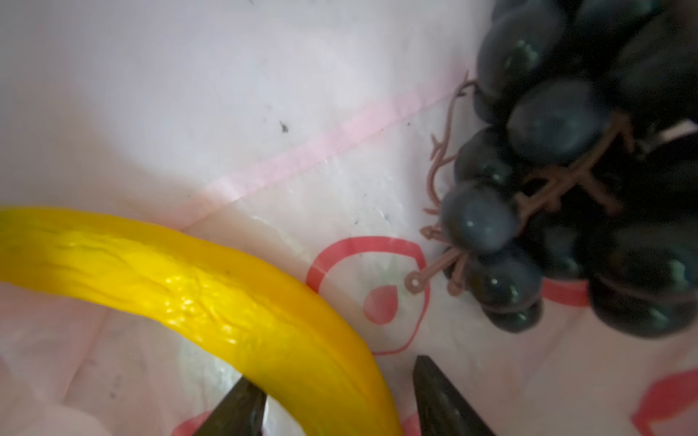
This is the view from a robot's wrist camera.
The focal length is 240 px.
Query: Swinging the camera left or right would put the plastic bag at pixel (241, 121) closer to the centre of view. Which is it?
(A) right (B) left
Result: B
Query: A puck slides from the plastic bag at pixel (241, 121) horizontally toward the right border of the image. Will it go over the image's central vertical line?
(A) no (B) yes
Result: B
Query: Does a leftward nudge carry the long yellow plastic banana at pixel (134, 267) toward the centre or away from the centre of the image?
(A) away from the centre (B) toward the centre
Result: A
